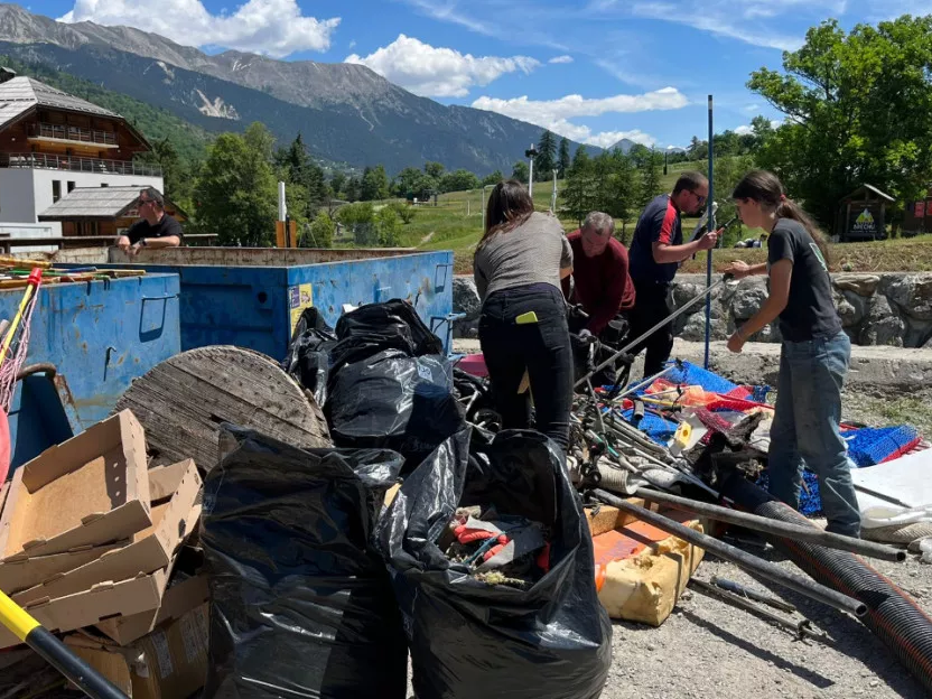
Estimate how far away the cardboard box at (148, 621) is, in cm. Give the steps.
Edge pixels: (106, 636), (207, 581)
Real span ≈ 38.6 cm
Apparent span = √((207 − 106)² + (636 − 581)²) = 115 px
Focal length ≈ 820 px
Depth = focal length × real span / apparent span = 820 × 38.6 / 115 = 275.2 cm
